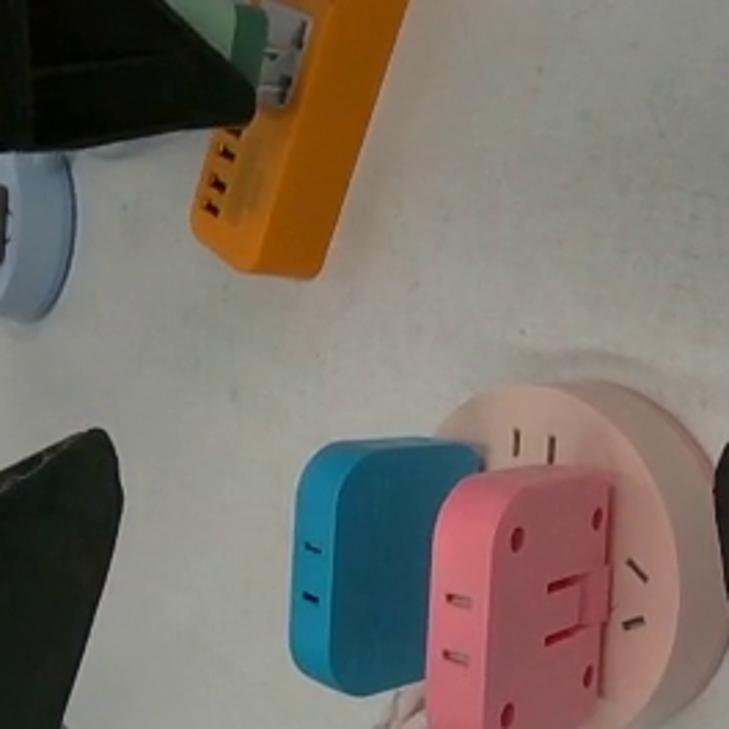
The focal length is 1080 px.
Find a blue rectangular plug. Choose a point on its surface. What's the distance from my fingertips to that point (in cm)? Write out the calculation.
Where the fingertips would meet: pixel (414, 461), depth ≈ 14.9 cm
Blue rectangular plug: pixel (370, 496), depth ≈ 27.4 cm
Forward = object depth - fingertip depth = 27.4 - 14.9 = 12.5 cm
Right of the fingertips ≈ -1.7 cm
Down from the fingertips ≈ 2.3 cm
Total distance = sqrt(forward^2 + right^2 + down^2) = sqrt(12.5^2 + (-1.7)^2 + 2.3^2) = 12.8 cm
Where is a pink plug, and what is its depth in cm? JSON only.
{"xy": [524, 573], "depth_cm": 24.3}
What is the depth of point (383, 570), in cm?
27.8
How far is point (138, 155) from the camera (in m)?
0.509
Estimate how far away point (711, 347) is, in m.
0.293
